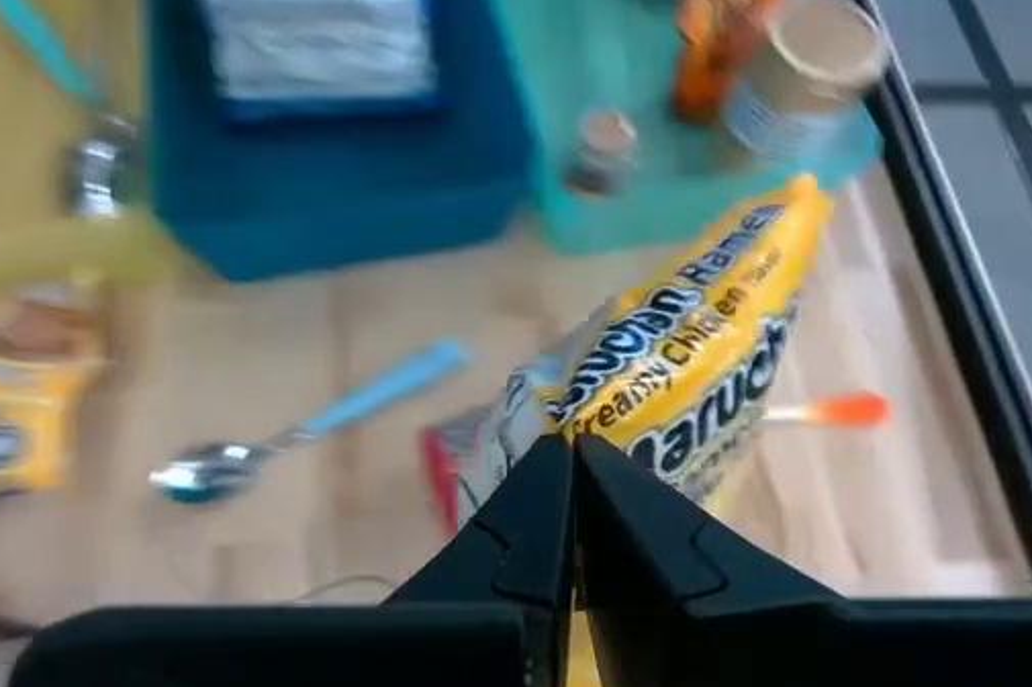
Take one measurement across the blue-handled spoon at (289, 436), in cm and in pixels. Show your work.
Physical size ≈ 15.3 cm
Opposite edges: (163, 490), (464, 363)
Size in the image = √((464 - 163)² + (490 - 363)²) = 327 px
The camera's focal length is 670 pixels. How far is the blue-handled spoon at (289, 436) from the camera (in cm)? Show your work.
Distance = focal length × physical size / size in the image = 670 × 15.3 / 327 = 31.3 cm
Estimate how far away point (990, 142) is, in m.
1.586
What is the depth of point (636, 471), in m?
0.091
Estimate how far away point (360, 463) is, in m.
0.330
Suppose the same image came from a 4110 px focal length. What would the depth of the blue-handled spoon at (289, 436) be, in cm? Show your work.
Distance = focal length × physical size / size in the image = 4110 × 15.3 / 327 = 192.3 cm
